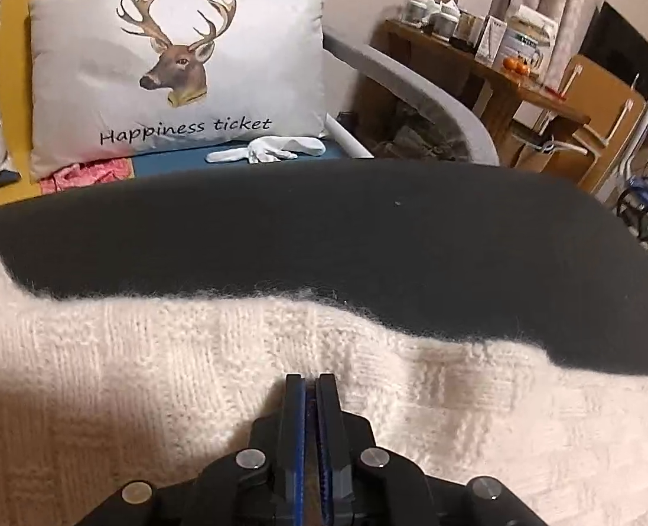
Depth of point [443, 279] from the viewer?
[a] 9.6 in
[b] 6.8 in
b
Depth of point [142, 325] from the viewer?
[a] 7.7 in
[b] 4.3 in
b
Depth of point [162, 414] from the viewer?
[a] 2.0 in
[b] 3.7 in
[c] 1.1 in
b
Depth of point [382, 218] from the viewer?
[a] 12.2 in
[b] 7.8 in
b
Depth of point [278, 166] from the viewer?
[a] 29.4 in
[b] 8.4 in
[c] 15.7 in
b
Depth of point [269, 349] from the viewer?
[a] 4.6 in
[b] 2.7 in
a
